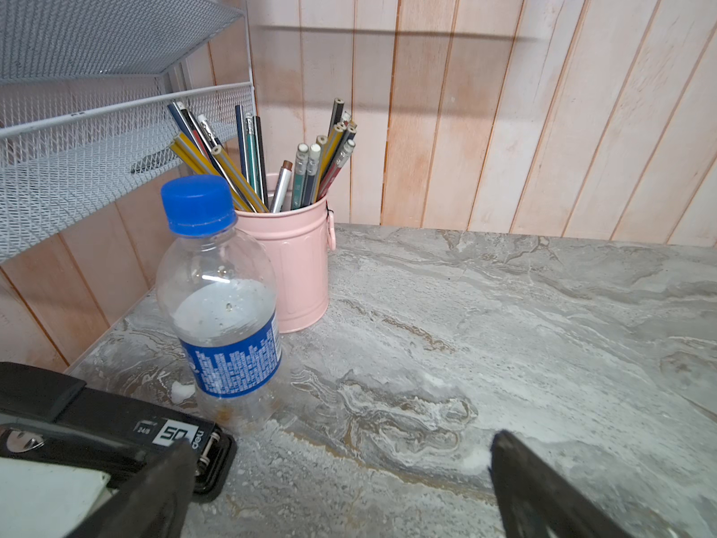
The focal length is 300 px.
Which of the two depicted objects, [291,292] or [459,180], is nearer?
[291,292]

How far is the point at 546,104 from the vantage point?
0.399 metres

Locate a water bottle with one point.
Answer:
(224, 321)

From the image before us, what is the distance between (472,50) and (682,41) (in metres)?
0.223

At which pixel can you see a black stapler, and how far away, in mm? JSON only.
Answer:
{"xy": [84, 414], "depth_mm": 161}

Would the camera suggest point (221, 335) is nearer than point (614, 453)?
Yes

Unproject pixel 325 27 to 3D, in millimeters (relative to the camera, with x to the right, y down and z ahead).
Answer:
(-42, -281, 379)

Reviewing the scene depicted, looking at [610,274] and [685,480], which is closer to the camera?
[685,480]

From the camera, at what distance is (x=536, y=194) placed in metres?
0.451

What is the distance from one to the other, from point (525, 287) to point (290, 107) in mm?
374

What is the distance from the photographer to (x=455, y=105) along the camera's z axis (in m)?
0.407

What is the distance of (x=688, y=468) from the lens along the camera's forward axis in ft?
0.662

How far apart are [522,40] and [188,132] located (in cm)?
38.7

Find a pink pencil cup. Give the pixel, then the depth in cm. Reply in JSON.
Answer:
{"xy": [294, 266], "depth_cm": 24.9}

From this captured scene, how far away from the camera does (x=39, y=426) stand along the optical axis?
156mm

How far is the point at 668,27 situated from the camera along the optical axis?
0.356m

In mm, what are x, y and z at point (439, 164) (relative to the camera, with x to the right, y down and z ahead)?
(115, -139, 442)

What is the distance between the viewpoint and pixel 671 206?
443 millimetres

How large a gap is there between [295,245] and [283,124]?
267 mm

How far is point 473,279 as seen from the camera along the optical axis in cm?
36.2
